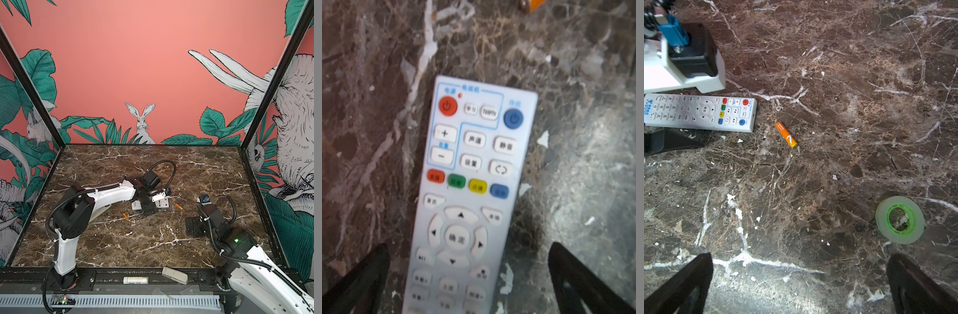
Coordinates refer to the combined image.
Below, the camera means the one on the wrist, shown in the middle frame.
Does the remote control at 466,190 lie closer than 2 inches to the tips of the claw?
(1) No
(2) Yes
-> 2
